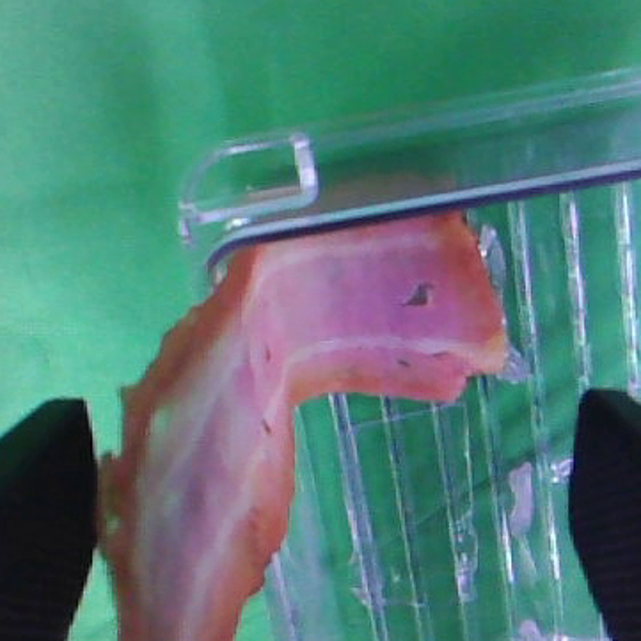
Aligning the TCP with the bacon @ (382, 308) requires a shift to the right.
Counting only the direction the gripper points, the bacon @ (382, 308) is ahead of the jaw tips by 0.07 meters.
